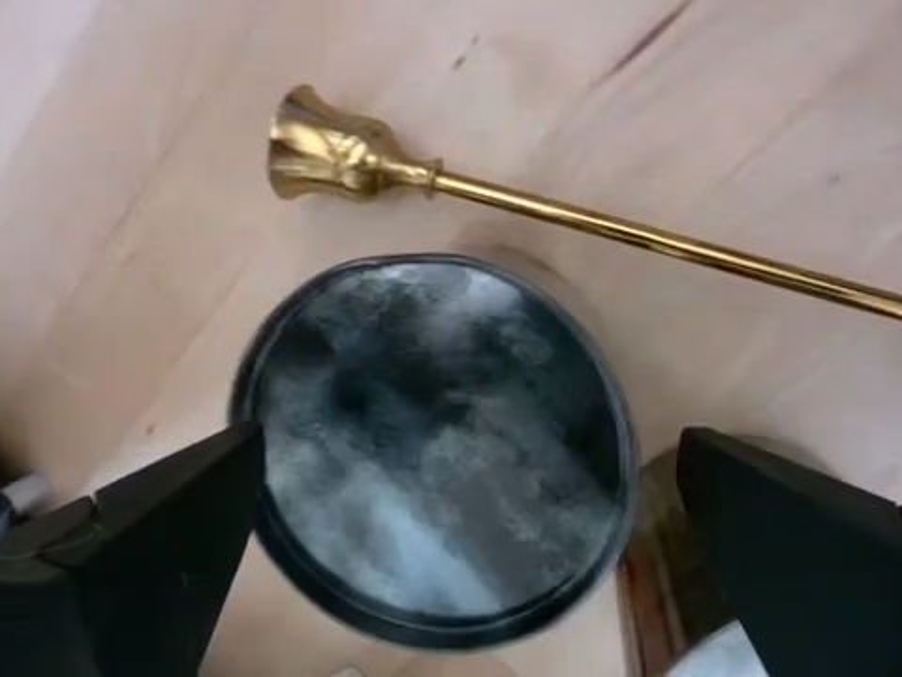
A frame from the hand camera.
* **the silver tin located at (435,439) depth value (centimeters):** 12.1
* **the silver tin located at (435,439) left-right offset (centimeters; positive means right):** -0.5
